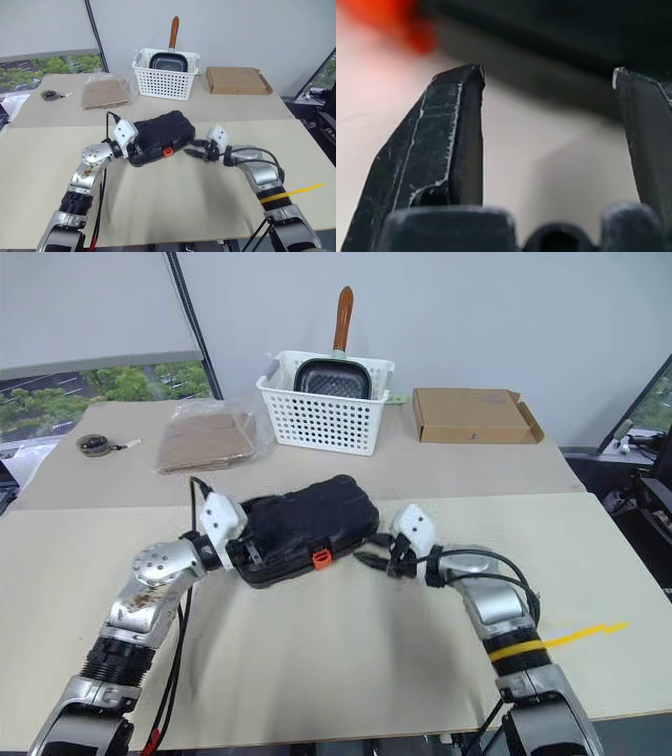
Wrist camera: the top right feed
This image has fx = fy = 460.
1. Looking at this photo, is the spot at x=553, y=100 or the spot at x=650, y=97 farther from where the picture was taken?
The farther one is the spot at x=553, y=100.
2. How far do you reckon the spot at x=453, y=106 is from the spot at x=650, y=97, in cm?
Approximately 3.5 centimeters.
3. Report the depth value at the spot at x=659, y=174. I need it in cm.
The camera is 7.7 centimeters from the spot at x=659, y=174.
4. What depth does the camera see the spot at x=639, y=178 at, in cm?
9.3 centimeters, roughly.
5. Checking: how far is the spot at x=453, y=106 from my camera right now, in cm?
I'd say 7.7 centimeters.
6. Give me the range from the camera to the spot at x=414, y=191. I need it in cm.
Around 6.2 centimeters.
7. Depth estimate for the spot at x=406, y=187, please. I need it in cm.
Maybe 6.3 centimeters.
